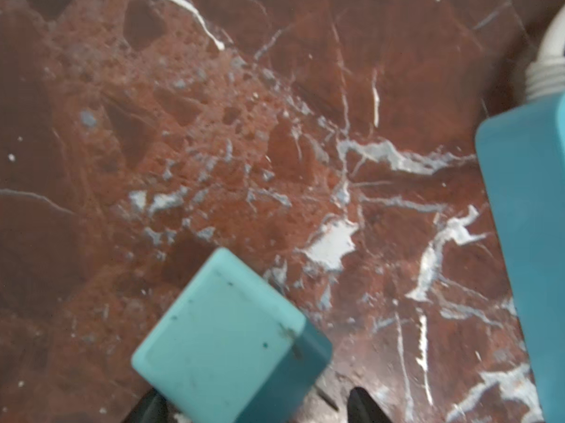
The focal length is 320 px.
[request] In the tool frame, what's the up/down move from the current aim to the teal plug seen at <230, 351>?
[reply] The teal plug seen at <230, 351> is 20 millimeters up.
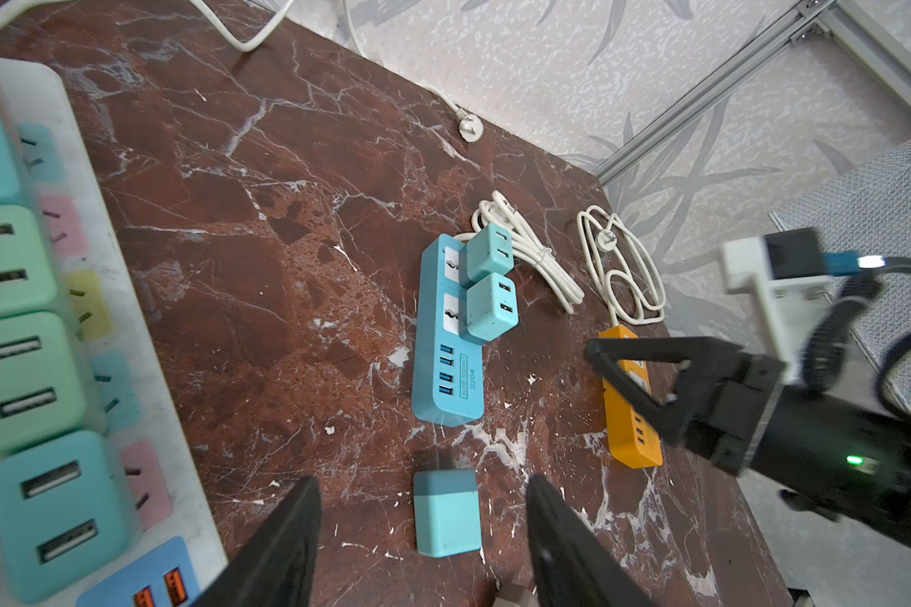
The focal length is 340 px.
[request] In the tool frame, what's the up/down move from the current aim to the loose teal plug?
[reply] The loose teal plug is 130 millimeters down.
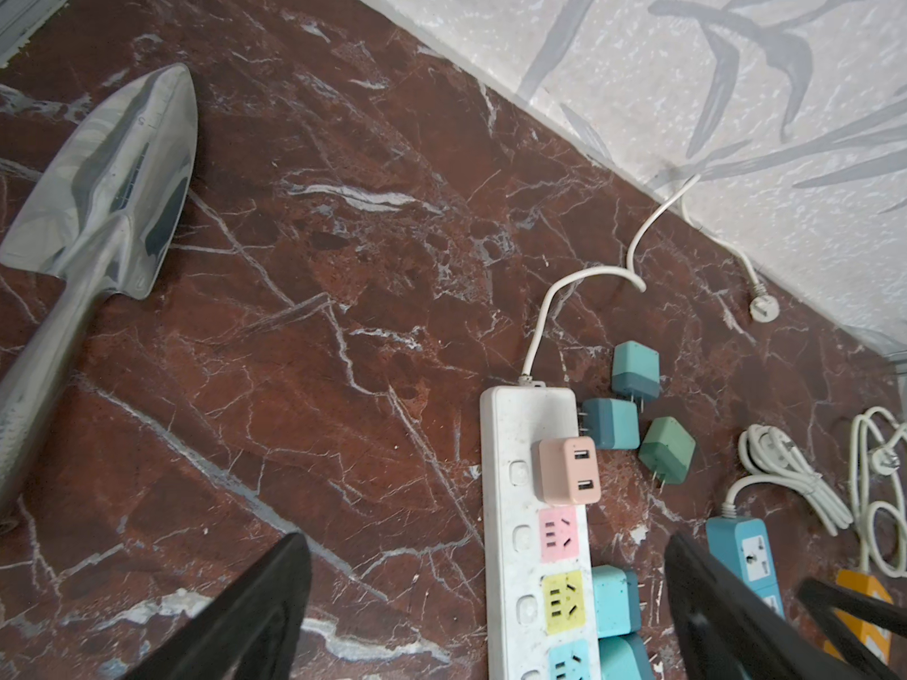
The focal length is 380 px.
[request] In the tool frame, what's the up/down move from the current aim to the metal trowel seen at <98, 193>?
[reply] The metal trowel seen at <98, 193> is 57 millimeters up.
